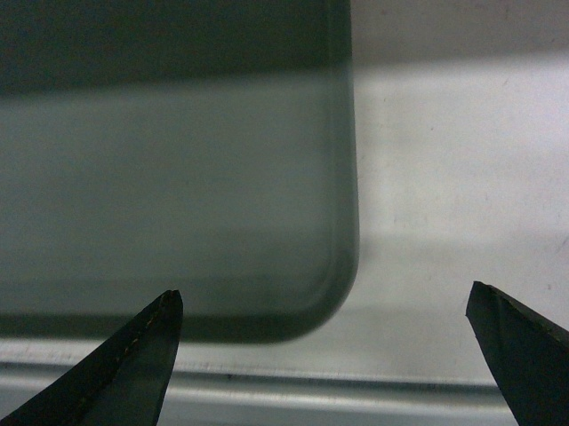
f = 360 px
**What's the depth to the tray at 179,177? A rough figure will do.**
~16 cm

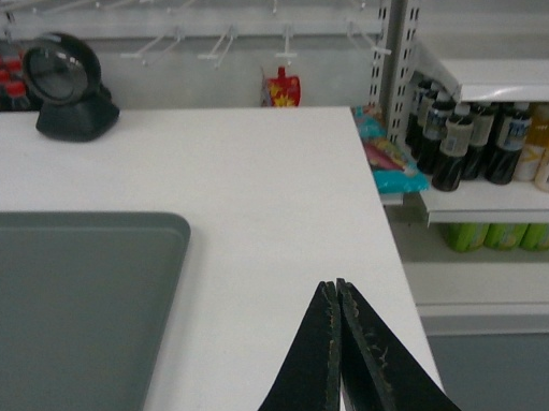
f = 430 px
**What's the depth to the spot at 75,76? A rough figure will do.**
~55 cm

